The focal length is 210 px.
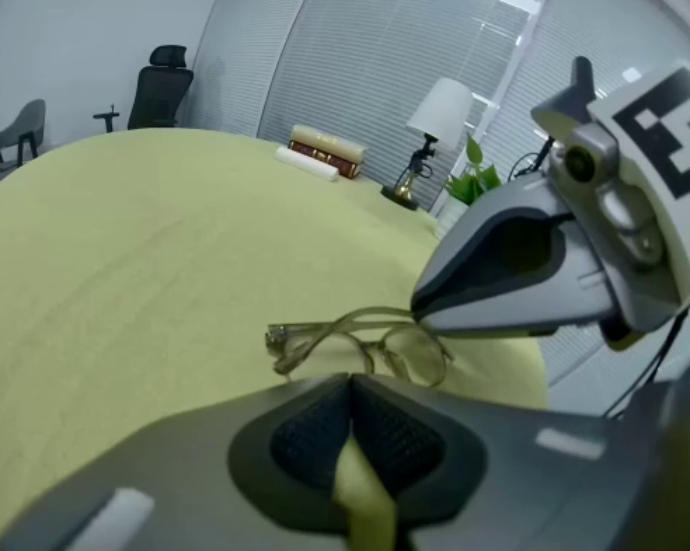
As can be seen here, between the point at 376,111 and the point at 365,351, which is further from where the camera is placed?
the point at 376,111

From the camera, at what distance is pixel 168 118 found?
1.09 m

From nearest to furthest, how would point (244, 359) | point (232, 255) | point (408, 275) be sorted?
point (244, 359), point (232, 255), point (408, 275)

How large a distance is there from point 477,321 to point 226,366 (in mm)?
136

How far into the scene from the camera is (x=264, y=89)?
913mm

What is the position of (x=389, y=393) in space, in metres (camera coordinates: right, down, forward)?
(0.019, 0.051, 0.083)

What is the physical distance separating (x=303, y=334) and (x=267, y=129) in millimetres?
1313

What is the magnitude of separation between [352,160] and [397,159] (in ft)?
1.16

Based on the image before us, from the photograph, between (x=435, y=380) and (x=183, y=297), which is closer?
(x=183, y=297)

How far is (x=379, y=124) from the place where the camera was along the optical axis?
77.4cm

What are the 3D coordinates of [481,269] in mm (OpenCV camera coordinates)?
(86, -3, 120)

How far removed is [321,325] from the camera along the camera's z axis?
14.2cm

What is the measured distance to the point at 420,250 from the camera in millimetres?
347

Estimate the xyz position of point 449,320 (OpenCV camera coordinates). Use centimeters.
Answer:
(5.7, 2.5, 10.8)

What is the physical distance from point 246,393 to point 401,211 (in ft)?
1.73

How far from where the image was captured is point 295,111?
35.61 inches

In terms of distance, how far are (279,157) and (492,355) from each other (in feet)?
1.88

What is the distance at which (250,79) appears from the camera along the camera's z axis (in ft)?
3.02

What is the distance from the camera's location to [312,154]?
0.57 m

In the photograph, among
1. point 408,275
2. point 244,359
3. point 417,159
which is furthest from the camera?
point 417,159

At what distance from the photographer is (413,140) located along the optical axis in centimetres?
74.6

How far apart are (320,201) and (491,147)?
752mm

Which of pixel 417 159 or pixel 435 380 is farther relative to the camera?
pixel 417 159
